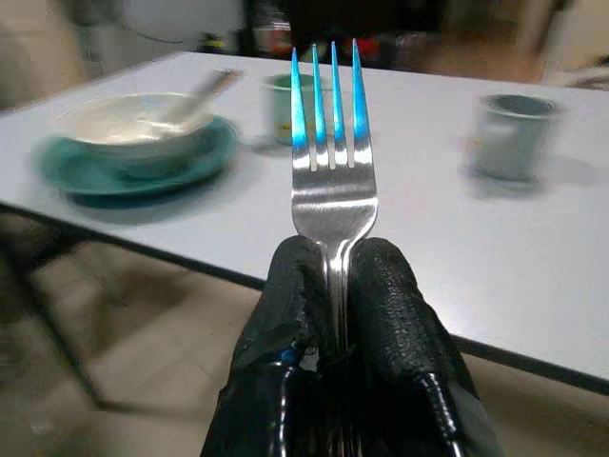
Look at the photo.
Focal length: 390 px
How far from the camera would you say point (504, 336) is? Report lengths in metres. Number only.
0.256
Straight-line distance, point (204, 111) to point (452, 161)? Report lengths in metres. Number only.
0.301
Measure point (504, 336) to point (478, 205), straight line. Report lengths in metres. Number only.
0.162
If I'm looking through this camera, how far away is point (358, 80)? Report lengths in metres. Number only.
0.138
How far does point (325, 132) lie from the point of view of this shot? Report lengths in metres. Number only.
0.124
